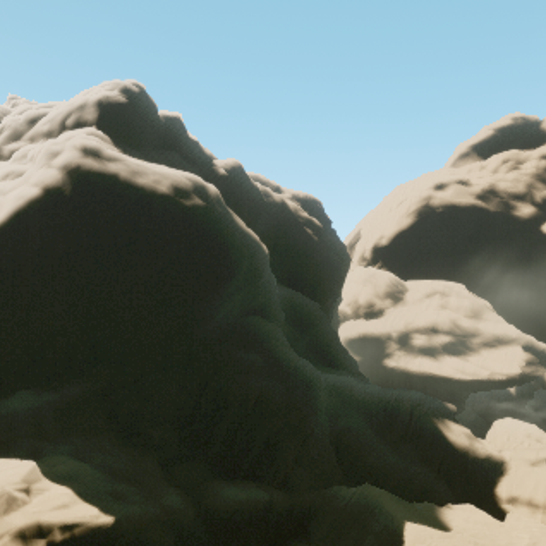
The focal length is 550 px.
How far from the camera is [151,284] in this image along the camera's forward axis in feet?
90.7

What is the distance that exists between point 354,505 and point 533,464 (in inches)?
762

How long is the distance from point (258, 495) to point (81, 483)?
7.32 m

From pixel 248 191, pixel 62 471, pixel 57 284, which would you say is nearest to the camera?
pixel 62 471

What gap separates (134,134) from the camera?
42.0m

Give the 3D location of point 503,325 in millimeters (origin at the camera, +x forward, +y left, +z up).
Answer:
(74886, -32443, -7595)

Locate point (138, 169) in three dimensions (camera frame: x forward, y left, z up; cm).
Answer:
(3228, 750, 564)

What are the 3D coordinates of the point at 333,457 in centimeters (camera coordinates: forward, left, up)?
(2906, -338, -1022)

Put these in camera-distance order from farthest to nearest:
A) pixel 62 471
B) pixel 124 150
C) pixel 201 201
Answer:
pixel 124 150, pixel 201 201, pixel 62 471

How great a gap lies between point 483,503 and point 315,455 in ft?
45.0

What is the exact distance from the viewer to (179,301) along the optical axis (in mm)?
28457

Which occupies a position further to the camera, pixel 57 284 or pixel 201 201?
pixel 201 201

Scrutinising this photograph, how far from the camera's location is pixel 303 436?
2688cm

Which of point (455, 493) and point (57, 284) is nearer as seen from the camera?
point (57, 284)

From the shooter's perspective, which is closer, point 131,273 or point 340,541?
point 340,541

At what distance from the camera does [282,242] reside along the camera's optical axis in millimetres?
53769

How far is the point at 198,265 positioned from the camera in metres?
29.6

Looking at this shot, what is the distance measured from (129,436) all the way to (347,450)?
44.1ft

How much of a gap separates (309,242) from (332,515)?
1328 inches

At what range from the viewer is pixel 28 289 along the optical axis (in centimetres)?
2656

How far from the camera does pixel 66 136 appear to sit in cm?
3426

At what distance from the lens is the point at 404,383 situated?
77.2 metres

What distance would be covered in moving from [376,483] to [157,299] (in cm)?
1606
